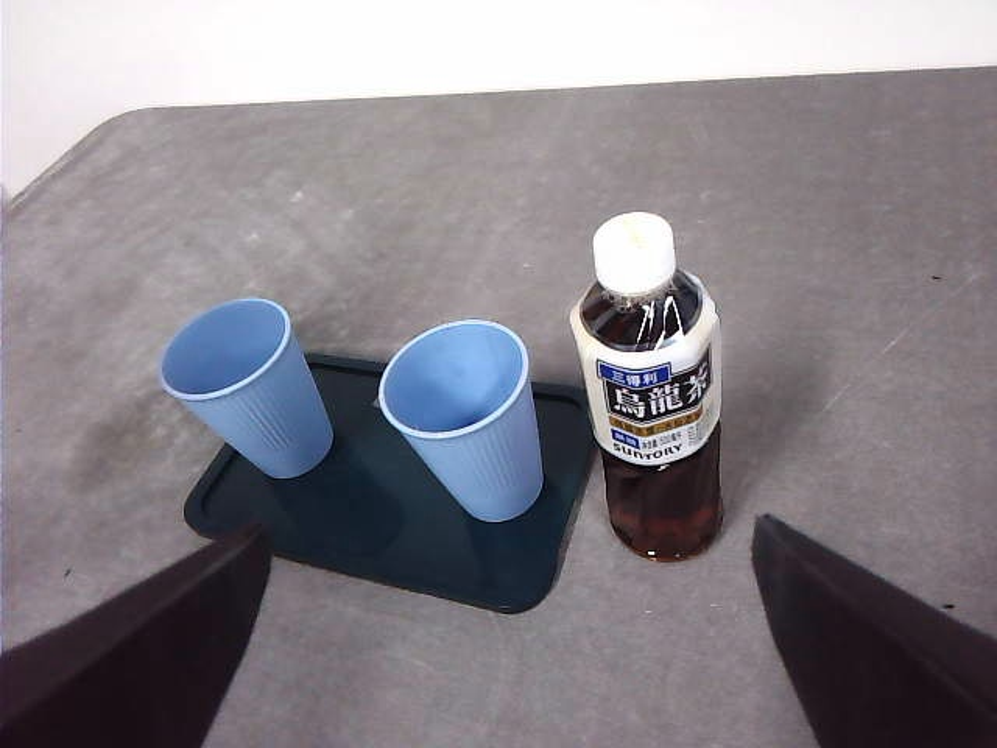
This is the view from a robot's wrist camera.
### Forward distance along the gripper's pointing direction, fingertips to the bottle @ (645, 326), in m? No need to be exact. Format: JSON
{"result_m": 0.16}

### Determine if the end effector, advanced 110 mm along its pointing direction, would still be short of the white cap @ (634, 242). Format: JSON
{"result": true}

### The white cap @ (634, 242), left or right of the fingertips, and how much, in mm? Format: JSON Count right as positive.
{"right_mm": 47}

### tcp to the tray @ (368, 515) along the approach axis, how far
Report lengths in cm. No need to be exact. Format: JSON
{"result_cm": 28}

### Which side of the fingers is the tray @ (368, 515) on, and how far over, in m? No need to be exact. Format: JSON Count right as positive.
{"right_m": -0.09}

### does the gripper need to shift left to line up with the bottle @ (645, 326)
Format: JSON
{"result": false}

